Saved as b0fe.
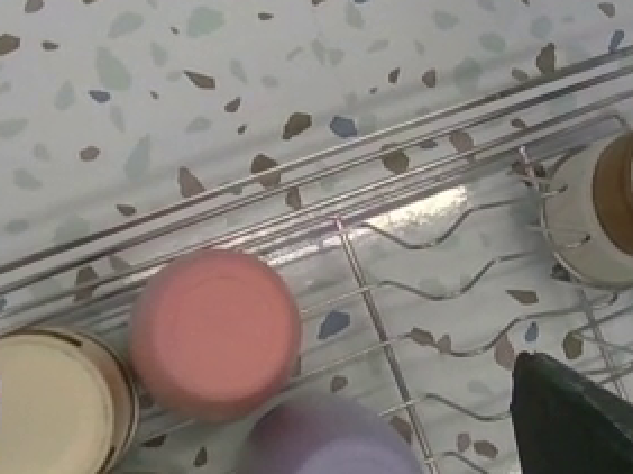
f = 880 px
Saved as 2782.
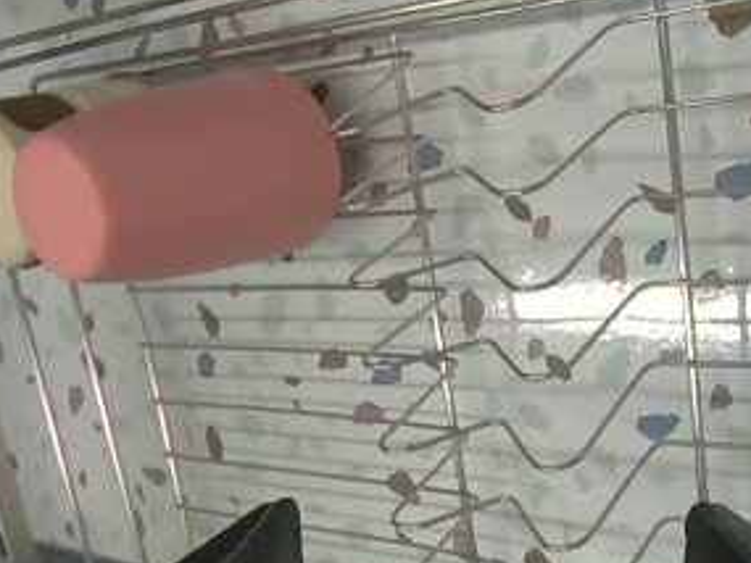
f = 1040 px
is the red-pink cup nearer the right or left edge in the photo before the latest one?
left
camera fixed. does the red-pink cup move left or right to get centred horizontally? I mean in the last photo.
right
